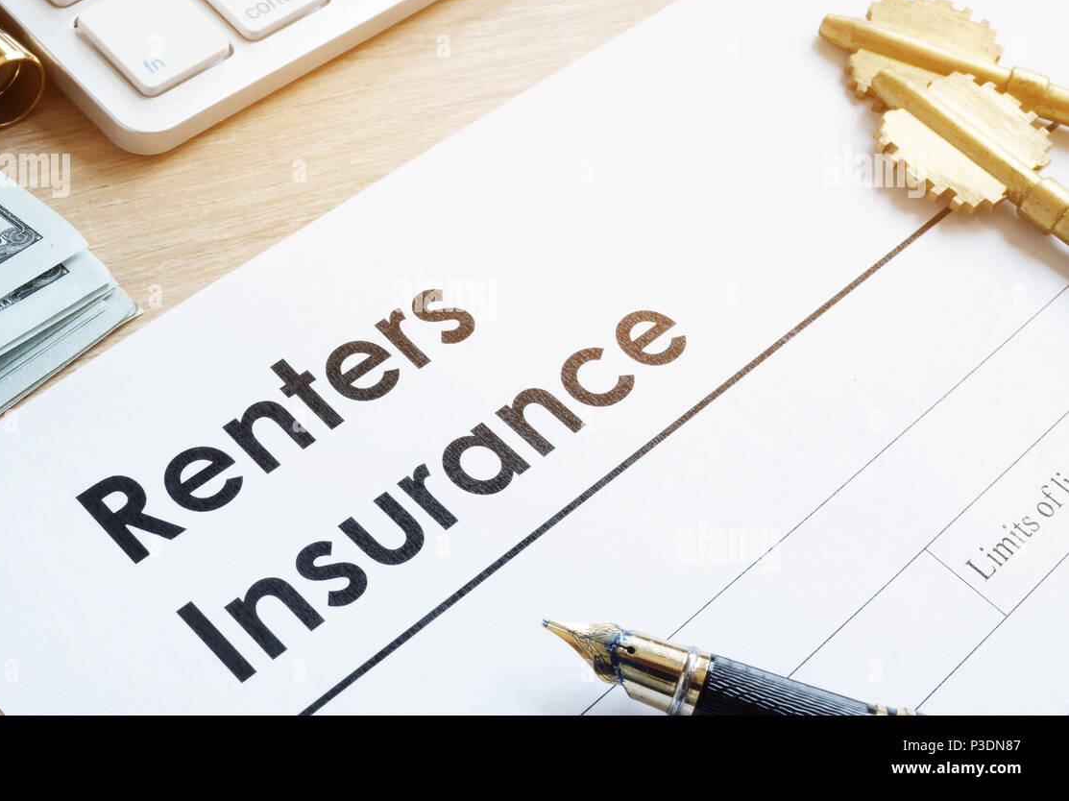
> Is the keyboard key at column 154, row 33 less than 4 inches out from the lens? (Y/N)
N
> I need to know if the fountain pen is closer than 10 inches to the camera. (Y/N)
Y
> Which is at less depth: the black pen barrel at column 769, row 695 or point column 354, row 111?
The black pen barrel at column 769, row 695
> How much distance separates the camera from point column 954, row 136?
About 9.5 inches
